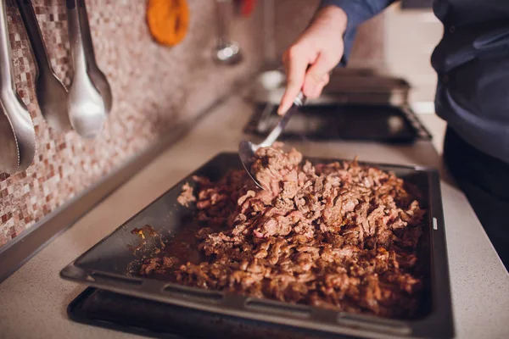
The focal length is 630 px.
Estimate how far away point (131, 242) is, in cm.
81.3
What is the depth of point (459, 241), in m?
0.88
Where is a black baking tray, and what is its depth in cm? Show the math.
Position in the image: (342, 124)
Edge pixels: (248, 120), (423, 125)
Size in the image = √((423 - 248)² + (125 - 120)²) = 175 px
Actual size ≈ 36.2 cm
Depth = focal length × actual size / size in the image = 630 × 36.2 / 175 = 130.3 cm
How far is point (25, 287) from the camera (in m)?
0.80
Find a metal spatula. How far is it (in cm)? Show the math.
Position in the image: (268, 141)
Edge pixels: (243, 166), (304, 95)
Size in the image = √((304 - 243)² + (166 - 95)²) = 94 px
Actual size ≈ 14.3 cm
Depth = focal length × actual size / size in the image = 630 × 14.3 / 94 = 95.8 cm
